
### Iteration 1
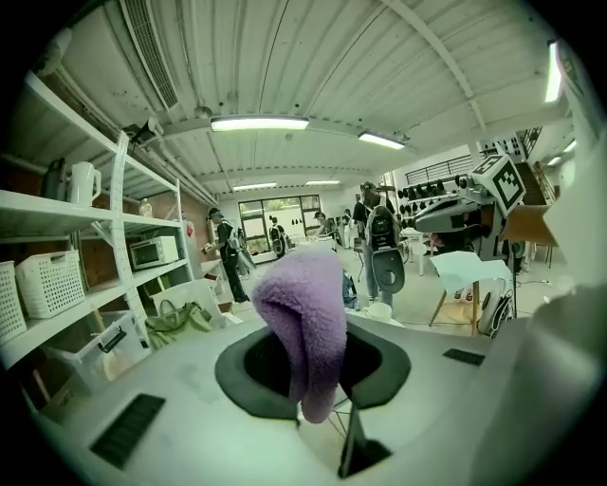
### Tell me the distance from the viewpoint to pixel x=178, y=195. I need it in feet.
Approximately 4 ft.

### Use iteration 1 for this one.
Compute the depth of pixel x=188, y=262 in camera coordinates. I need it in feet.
Approximately 5 ft.


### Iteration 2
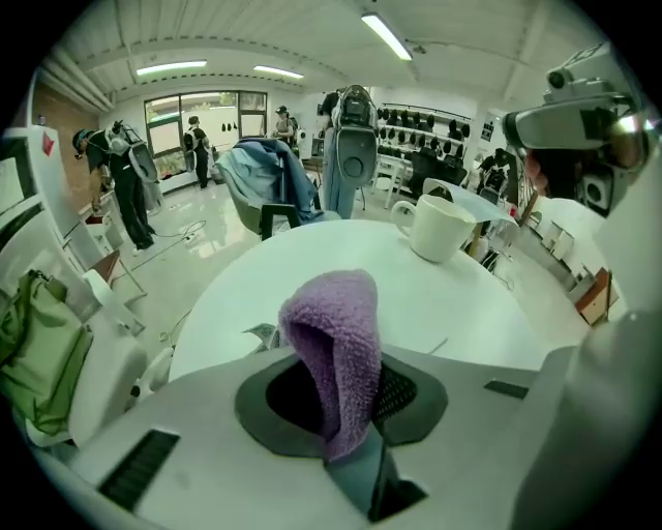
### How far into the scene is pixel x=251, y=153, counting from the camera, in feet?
Approximately 2 ft.

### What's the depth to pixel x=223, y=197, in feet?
Approximately 7 ft.

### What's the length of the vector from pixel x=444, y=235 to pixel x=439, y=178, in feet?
Approximately 9 ft.


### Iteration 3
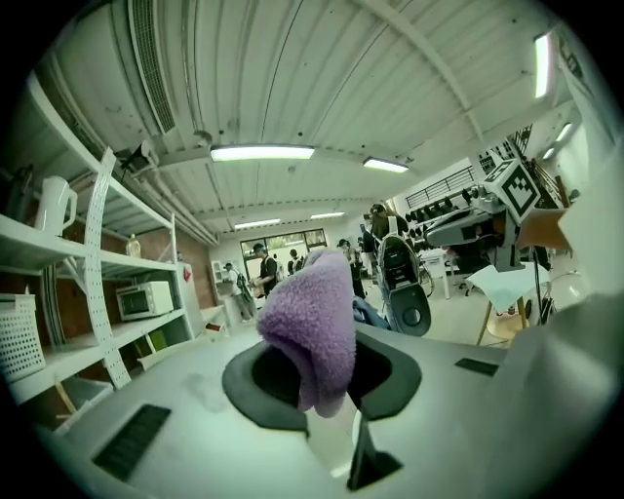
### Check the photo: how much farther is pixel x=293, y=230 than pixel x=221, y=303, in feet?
Approximately 6 ft.

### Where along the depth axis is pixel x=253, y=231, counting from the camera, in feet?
Approximately 17 ft.

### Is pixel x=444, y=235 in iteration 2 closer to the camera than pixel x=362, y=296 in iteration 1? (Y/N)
Y.

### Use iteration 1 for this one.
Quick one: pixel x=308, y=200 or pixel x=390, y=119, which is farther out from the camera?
Pixel x=308, y=200.

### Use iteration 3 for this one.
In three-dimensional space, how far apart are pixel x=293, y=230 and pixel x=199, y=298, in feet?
Approximately 12 ft.

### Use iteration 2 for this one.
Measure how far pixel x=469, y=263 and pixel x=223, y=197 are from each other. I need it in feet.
Approximately 10 ft.

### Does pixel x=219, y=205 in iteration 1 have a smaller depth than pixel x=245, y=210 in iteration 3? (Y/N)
N.

